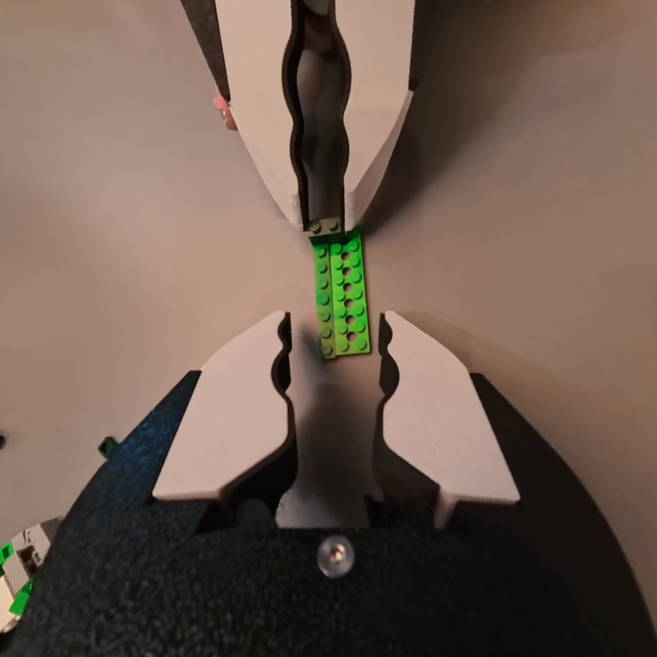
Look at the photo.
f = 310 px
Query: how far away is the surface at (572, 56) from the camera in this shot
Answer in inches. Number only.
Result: 6.1
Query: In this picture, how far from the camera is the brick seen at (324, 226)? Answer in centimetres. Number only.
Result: 14.8
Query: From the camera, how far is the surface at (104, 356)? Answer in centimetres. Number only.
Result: 17.7
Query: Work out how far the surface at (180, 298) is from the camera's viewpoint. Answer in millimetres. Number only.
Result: 174
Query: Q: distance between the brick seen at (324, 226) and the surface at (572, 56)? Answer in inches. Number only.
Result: 5.8
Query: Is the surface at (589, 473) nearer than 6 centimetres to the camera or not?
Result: nope
